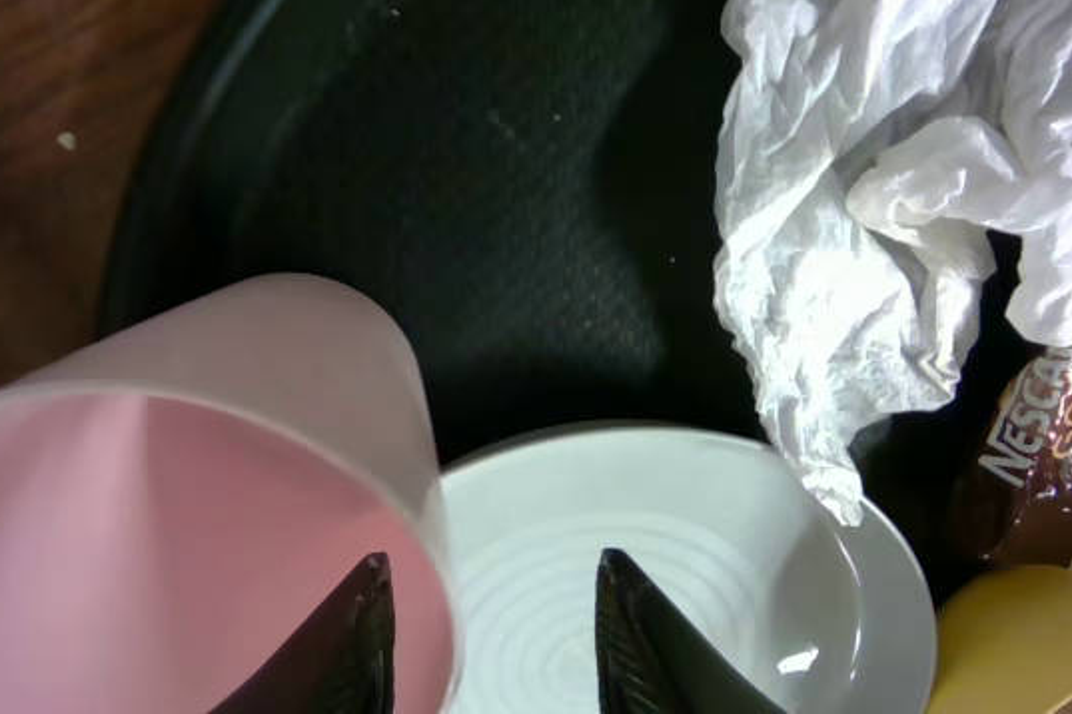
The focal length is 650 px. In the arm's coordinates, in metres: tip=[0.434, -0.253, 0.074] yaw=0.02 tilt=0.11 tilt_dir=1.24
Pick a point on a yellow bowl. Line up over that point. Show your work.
Yellow bowl: pixel (1039, 627)
Spot straight below the gripper: (485, 388)
Error right in the picture ≈ 0.144 m
Error up in the picture ≈ -0.057 m
Picture right, in the arm's axes = (cos(yaw), sin(yaw)) = (cos(0.02), sin(0.02)) = (1.000, 0.020)
Picture up, in the arm's axes = (-sin(yaw), cos(yaw)) = (-0.020, 1.000)
Move = error right × picture right + error up × picture up = 0.144 × (1.000, 0.020) + (-0.057) × (-0.020, 1.000) = (0.145, -0.054) m
Target = tip + move = (0.434, -0.253) + (0.145, -0.054) = (0.579, -0.307) m
Length of the move = √(0.145² + (-0.054)²) = 0.155 m
Lined up before moving (within 0.02 m)? 0.155 ≥ 0.02, so no
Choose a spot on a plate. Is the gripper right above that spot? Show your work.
Plate: pixel (799, 587)
Spot straight below the gripper: (485, 388)
Error right in the picture ≈ 0.094 m
Error up in the picture ≈ -0.064 m
Picture right, in the arm's axes = (cos(yaw), sin(yaw)) = (cos(0.02), sin(0.02)) = (1.000, 0.020)
Picture up, in the arm's axes = (-sin(yaw), cos(yaw)) = (-0.020, 1.000)
Move = error right × picture right + error up × picture up = 0.094 × (1.000, 0.020) + (-0.064) × (-0.020, 1.000) = (0.095, -0.062) m
Target = tip + move = (0.434, -0.253) + (0.095, -0.062) = (0.529, -0.315) m
Length of the move = √(0.095² + (-0.062)²) = 0.113 m
Lined up (within 0.02 m)? 0.113 ≥ 0.02, so no
